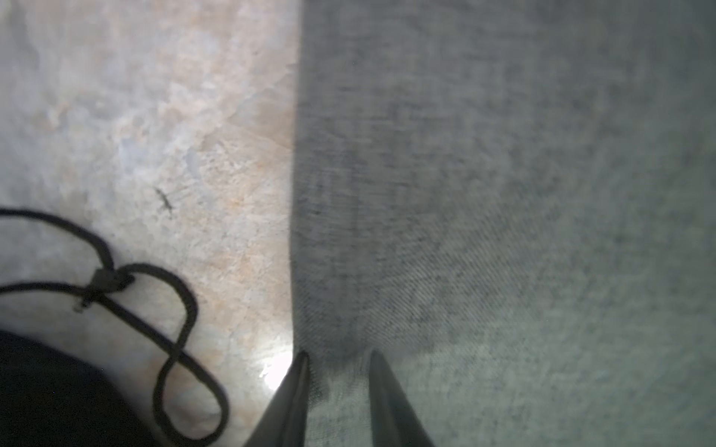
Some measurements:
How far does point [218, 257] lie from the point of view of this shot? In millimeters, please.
about 88 mm
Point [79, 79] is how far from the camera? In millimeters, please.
about 76 mm
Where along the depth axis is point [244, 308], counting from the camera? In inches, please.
about 3.5 in
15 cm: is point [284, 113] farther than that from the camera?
no
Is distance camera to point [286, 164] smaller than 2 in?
no
